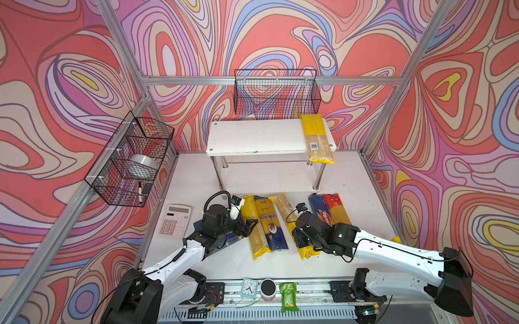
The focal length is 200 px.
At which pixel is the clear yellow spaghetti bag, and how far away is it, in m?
(319, 148), 0.727 m
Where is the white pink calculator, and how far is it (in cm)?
(175, 224), 90.4 cm
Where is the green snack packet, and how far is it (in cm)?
(289, 290), 74.4 cm
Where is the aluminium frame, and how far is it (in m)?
(152, 81), 0.906 m
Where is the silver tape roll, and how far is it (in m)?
(142, 158), 0.754 m
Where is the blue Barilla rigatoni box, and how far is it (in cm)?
(233, 236), 82.1 cm
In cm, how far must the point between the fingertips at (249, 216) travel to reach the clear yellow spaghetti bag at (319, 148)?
40.3
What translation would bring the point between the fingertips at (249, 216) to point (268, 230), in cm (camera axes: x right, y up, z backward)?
8.5, -7.0, -3.6
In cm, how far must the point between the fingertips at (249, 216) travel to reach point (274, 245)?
16.3
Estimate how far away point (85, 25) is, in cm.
63.2
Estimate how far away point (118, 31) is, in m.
0.753
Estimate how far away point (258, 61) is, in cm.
88.6
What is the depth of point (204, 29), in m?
0.790
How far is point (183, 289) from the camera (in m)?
0.576
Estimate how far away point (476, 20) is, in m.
0.624
